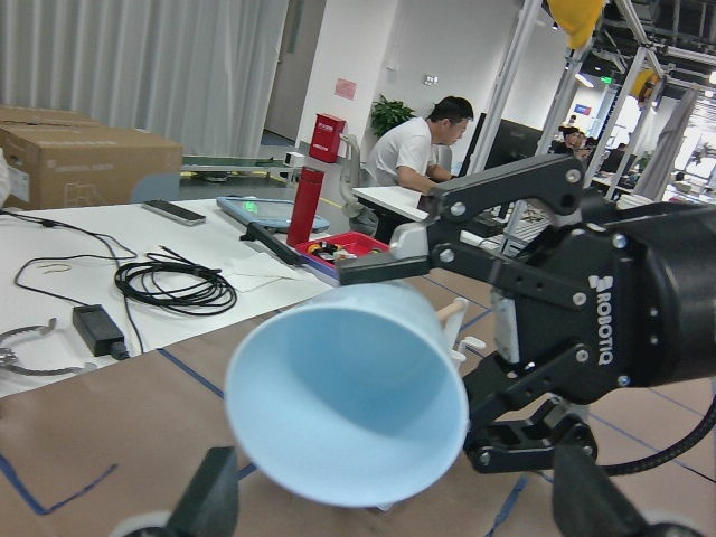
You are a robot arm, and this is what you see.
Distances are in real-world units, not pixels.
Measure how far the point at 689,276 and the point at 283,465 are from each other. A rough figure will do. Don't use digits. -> twenty centimetres
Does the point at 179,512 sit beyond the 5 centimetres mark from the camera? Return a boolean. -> true
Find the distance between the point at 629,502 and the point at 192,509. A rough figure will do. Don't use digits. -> ten centimetres
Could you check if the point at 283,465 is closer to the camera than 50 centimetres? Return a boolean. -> true
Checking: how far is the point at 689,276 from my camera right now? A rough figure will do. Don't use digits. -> twenty-four centimetres
